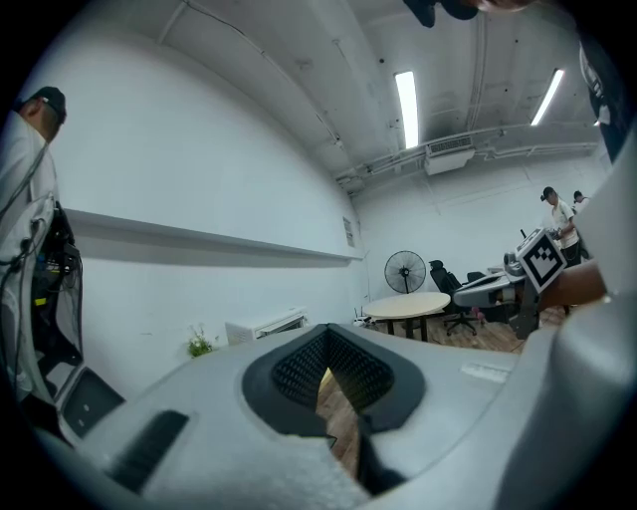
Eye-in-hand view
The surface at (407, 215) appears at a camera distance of 2.807 m.
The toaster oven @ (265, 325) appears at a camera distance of 0.656 m.
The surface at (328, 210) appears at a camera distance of 2.169 m.
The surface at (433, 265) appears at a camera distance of 2.208 m.
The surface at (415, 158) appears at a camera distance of 2.306 m.
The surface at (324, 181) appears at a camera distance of 2.301 m.
